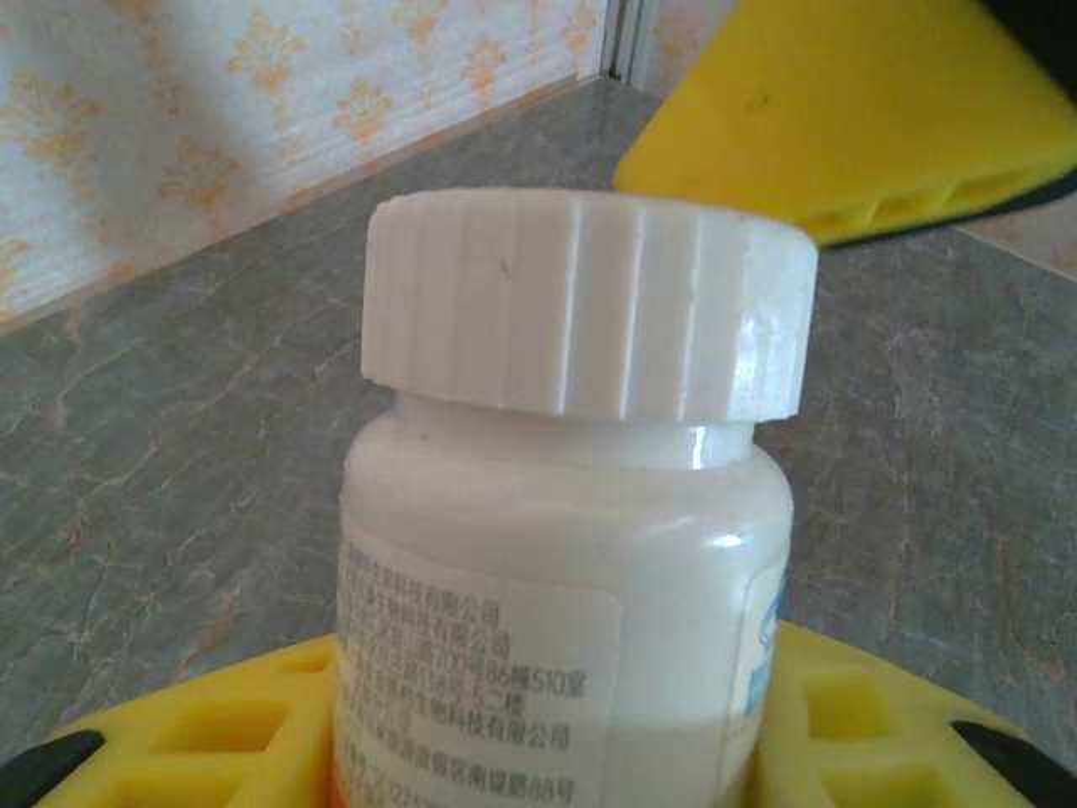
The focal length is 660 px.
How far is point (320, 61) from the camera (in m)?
0.478
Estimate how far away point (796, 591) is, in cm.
31.6
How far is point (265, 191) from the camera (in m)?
0.497
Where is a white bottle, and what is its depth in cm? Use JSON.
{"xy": [569, 517], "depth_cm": 5.2}
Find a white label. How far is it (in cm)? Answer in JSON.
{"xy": [477, 694], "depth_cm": 5.4}
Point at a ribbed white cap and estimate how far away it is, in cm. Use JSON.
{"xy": [615, 307], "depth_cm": 4.9}
